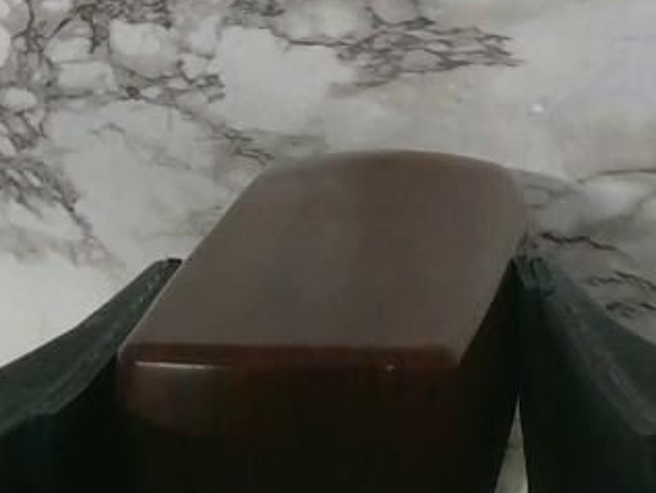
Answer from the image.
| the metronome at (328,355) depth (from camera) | 11 centimetres. |
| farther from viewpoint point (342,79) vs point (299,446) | Point (342,79). |
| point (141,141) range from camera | 35 centimetres. |
